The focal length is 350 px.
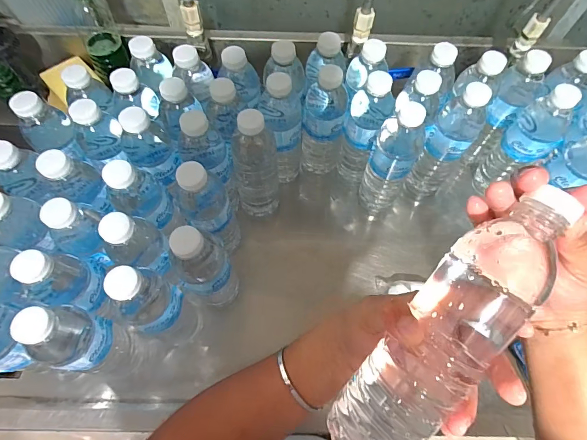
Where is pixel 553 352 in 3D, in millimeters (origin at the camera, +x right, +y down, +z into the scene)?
(202, 103, 275)

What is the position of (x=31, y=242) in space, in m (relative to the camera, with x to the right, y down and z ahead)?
(-0.299, 0.025, 0.404)

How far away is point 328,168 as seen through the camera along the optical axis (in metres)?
0.62

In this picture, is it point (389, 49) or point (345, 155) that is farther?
point (389, 49)

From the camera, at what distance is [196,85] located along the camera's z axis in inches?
19.42

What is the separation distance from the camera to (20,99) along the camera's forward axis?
1.353 feet

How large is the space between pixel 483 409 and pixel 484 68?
44.8cm

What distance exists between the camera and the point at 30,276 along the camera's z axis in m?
0.34

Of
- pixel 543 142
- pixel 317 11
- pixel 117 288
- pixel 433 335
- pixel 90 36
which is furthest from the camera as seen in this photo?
pixel 317 11

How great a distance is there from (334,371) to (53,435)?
742 millimetres

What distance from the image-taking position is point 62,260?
15.65 inches

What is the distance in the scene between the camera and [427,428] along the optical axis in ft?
0.76

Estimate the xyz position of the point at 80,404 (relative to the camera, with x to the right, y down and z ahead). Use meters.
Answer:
(-0.278, 0.241, 0.464)

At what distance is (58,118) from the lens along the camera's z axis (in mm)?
463

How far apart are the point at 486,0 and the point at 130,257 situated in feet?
2.42

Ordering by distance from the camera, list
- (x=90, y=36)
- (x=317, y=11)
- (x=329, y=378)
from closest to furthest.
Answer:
(x=329, y=378)
(x=90, y=36)
(x=317, y=11)

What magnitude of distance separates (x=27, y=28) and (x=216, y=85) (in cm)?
45.8

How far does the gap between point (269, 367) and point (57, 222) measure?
0.26 meters

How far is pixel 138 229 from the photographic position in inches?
15.32

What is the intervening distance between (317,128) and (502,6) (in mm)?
464

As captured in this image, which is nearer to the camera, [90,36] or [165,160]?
[165,160]

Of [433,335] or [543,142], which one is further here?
[543,142]

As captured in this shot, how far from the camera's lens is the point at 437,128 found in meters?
0.49
